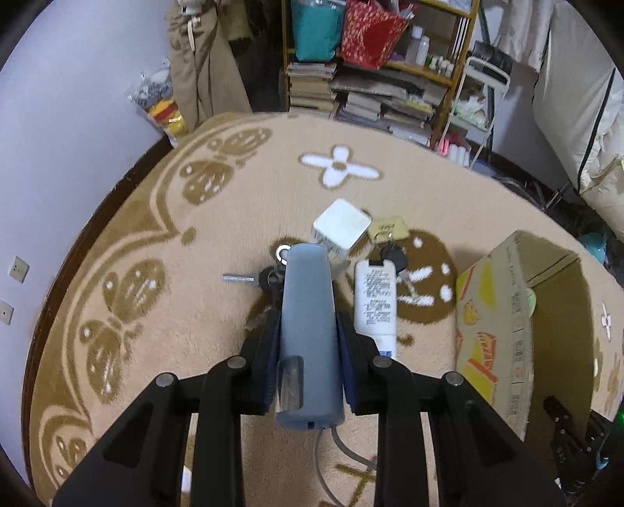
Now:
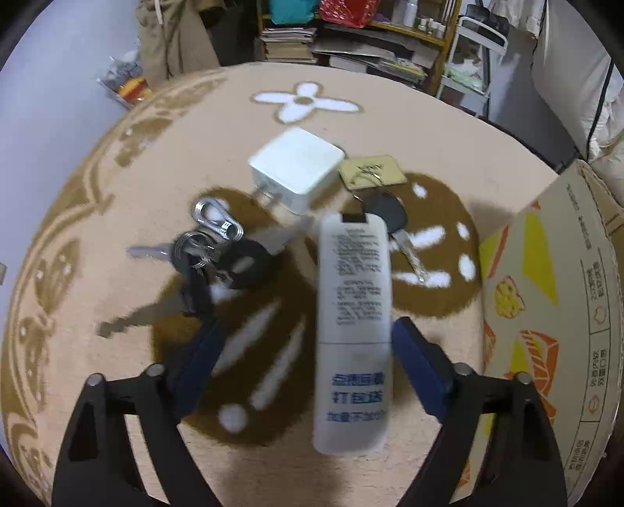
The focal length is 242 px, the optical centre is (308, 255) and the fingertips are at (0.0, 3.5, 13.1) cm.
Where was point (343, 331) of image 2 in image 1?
[369, 329]
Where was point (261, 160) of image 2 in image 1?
[320, 223]
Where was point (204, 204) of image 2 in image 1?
[281, 249]
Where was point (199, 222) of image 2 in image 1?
[279, 261]
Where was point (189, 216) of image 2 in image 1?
[269, 256]
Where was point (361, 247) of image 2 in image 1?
[380, 280]
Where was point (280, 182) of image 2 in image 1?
[332, 239]
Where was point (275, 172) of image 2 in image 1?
[329, 232]
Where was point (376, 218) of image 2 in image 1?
[389, 262]
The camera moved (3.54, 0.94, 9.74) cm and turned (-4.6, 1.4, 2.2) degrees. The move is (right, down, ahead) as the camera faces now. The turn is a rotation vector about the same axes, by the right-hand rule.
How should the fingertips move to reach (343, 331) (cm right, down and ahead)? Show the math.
Match in image 1: (369, 329)
Lens distortion: too large to triangulate
Depth by eye ≈ 11.7 cm
Right of the camera ≈ 1.8 cm
Down from the camera ≈ 3.9 cm
From the fingertips = (right, down, depth) - fingertips = (1.8, 3.9, 11.7) - (0.0, 3.5, 13.1) = (1.8, 0.4, -1.4) cm
Would the fingertips close on that exact spot? yes
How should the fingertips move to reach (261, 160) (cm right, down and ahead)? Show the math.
Match in image 1: (320, 223)
Lens distortion: small
Corrected for the turn = (320, 223) rotated by (4.6, -1.4, -2.2) degrees = (313, 203)
Parallax in x = 313 - 261 = 52 px
Pixels from centre = 313 - 308 = 5 px
Depth = (focal length × move right - pixels from centre × move ahead) / parallax = (242 × 3.54 - 5 × 9.74) / 52 = (856.68 - 48.7) / 52 = 807.98 / 52 = 15.5 cm
Right of the camera ≈ -3.3 cm
Down from the camera ≈ -6.5 cm
From the fingertips = (right, down, depth) - fingertips = (-3.3, -6.5, 15.5) - (0.0, 3.5, 13.1) = (-3.3, -10.0, 2.4) cm
Would the fingertips close on that exact spot? no
